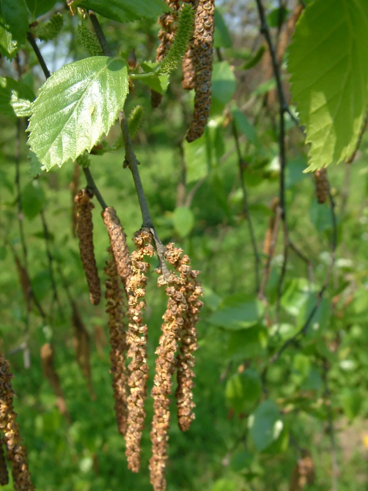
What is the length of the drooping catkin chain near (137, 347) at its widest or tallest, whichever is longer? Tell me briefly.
Approximately 6.1cm.
